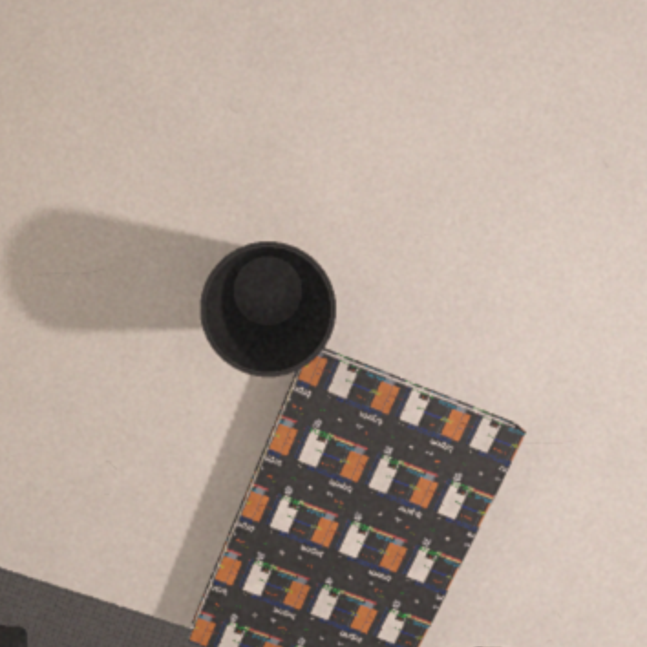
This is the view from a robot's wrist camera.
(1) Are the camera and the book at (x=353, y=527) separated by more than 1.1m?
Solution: nope
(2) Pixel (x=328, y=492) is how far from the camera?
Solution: ~0.481m
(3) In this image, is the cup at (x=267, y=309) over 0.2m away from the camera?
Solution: yep
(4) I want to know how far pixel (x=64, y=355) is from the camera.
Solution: ~0.476m
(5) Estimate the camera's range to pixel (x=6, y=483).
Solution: ~0.487m
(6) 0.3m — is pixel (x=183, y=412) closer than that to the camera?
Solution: nope
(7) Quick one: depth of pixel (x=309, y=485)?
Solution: ~0.479m
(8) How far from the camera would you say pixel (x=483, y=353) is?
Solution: ~0.499m
